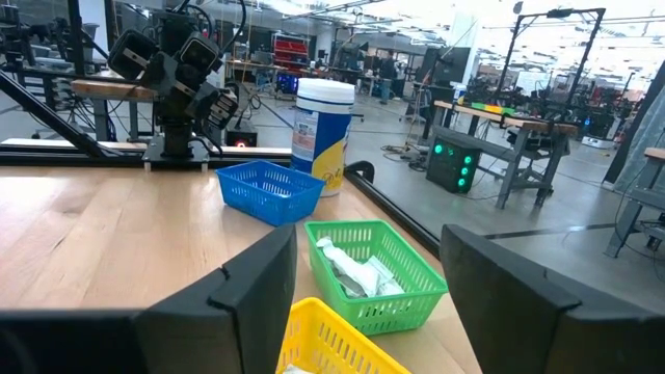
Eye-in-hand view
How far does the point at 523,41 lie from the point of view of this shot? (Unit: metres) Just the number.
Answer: 3.59
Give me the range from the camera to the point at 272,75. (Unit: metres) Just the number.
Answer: 4.05
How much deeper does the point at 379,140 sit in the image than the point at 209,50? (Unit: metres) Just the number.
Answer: 3.76
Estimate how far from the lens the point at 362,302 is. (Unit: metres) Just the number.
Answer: 0.31
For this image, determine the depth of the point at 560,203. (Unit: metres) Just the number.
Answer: 3.18
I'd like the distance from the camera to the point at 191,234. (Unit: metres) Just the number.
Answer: 0.48
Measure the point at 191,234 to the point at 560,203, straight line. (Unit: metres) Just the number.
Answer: 3.59
